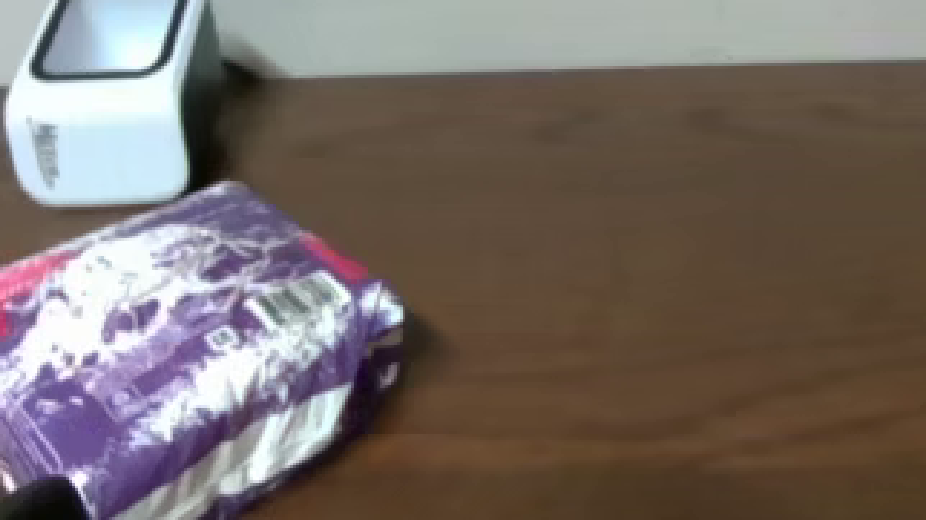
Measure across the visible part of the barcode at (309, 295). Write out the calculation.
Physical size ≈ 2.9 cm
Edge pixels: (259, 317), (339, 283)
Apparent size = √((339 − 259)² + (317 − 283)²) = 87 px
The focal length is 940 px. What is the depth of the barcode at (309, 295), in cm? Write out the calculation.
Depth = focal length × physical size / apparent size = 940 × 2.9 / 87 = 31.3 cm
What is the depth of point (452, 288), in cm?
40.7
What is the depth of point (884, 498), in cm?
30.0
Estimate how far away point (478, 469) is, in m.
0.318
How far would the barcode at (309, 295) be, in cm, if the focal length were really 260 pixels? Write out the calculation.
Depth = focal length × physical size / apparent size = 260 × 2.9 / 87 = 8.7 cm
